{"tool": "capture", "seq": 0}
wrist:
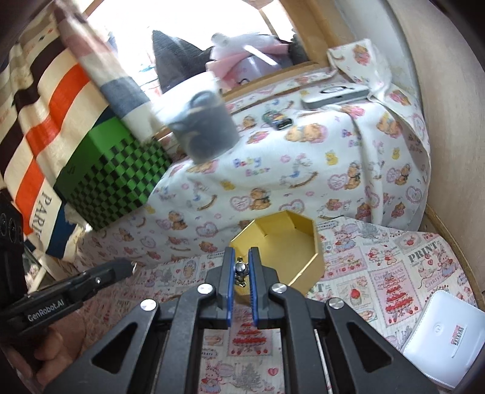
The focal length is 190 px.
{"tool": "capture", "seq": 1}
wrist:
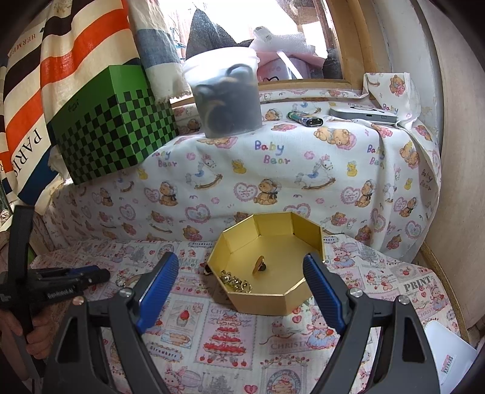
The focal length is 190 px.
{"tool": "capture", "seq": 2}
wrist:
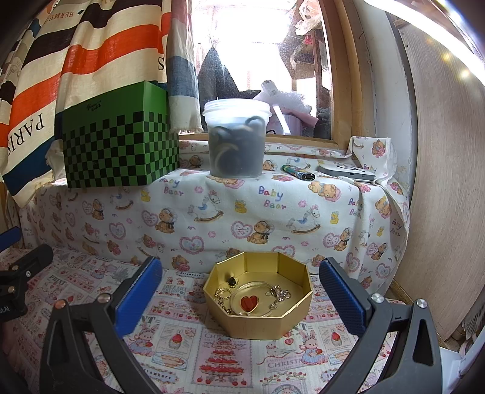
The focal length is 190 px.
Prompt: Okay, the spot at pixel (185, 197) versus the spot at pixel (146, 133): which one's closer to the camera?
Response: The spot at pixel (146, 133)

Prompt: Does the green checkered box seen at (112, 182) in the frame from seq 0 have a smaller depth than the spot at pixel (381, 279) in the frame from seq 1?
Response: No

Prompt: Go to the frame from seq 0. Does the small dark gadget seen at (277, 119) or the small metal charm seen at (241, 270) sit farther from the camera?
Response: The small dark gadget

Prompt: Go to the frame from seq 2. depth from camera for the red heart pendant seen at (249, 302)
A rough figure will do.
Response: ~8 inches

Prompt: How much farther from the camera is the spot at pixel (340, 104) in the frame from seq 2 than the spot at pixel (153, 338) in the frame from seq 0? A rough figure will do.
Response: 11 inches

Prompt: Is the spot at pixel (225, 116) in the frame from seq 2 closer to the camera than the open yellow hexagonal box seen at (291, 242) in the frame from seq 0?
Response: Yes

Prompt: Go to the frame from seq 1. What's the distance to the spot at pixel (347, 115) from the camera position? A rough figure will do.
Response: ~7 inches

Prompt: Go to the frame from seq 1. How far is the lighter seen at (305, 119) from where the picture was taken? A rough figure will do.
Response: ~7 inches

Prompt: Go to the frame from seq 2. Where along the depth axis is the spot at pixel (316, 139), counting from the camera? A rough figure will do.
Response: ~14 inches

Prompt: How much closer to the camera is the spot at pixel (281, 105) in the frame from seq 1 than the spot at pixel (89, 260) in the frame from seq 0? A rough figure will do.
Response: 6 inches

